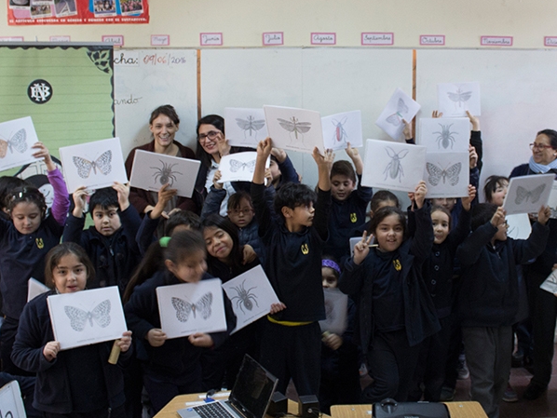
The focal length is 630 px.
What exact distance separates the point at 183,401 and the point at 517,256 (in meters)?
2.00

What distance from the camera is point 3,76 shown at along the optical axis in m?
4.21

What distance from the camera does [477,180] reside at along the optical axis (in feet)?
13.7

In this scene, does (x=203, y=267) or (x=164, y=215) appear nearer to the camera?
(x=203, y=267)

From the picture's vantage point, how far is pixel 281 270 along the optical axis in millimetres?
3155

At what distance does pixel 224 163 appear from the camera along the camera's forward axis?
3.71m

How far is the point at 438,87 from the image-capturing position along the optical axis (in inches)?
188

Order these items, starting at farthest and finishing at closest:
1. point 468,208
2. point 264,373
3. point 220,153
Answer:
point 220,153, point 468,208, point 264,373

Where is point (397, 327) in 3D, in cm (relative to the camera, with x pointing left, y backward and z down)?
(-60, -315, 60)

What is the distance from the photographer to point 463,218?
3.41 metres

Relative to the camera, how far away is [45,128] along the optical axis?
4319 millimetres

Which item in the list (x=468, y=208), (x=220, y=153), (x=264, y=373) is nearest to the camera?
(x=264, y=373)

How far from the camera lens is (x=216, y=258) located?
3214 millimetres

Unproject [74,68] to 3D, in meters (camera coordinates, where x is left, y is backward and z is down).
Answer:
(1.37, -4.27, -0.94)

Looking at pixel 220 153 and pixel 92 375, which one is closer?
pixel 92 375

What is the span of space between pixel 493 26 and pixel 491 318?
2543 mm

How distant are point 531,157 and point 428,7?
1369mm

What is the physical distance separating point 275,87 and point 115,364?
8.77 ft

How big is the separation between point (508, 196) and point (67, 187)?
95.3 inches

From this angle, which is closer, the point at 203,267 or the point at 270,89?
the point at 203,267

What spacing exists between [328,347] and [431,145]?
1629 mm

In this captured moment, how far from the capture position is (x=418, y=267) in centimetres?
323

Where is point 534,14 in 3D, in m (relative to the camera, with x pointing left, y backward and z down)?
(-1.97, -4.87, -1.50)
